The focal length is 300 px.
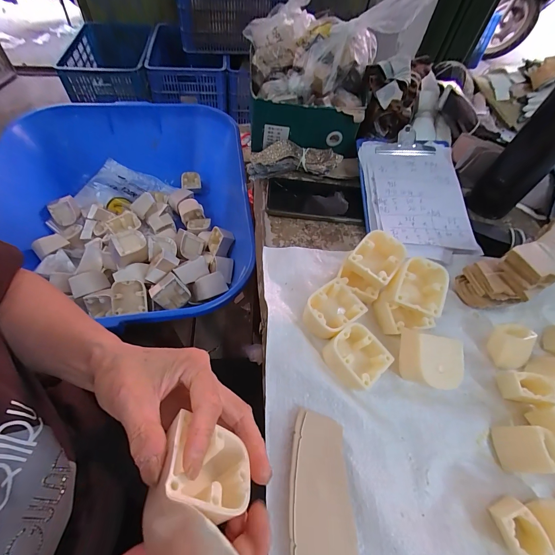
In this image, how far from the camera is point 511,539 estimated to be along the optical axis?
240 mm

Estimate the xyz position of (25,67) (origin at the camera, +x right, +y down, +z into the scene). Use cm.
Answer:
(-162.8, -135.0, 184.2)

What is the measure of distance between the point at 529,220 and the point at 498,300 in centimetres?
23.2

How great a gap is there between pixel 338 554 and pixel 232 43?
1.925m

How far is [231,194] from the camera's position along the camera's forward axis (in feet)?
2.451

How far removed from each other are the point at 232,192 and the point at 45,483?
0.645 m

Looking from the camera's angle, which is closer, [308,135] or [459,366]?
[459,366]

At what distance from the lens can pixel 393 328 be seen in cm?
33.9

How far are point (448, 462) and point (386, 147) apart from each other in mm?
430

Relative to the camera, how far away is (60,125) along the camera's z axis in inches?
27.58

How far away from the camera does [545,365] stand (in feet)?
1.119

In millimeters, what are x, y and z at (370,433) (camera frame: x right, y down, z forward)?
(88, 150, 292)

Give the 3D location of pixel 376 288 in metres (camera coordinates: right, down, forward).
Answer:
(0.116, 0.013, 0.360)

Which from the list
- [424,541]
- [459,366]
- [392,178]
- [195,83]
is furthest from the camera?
[195,83]

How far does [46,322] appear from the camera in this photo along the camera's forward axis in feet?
0.808

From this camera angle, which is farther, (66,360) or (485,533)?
(485,533)

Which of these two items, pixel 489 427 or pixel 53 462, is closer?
pixel 53 462

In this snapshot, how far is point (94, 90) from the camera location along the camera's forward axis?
58.19 inches

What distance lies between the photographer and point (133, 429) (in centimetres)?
17.1

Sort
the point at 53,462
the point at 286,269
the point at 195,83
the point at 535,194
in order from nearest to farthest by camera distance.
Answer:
the point at 53,462 < the point at 286,269 < the point at 535,194 < the point at 195,83

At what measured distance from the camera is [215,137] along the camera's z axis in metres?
0.751

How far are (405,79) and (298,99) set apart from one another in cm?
16.5
